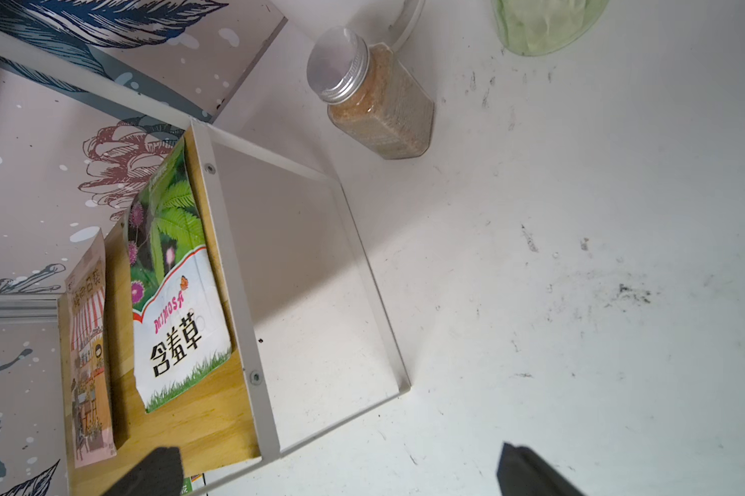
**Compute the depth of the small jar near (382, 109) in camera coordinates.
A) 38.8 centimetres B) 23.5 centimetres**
B

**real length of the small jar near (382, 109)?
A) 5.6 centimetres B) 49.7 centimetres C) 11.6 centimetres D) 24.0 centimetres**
C

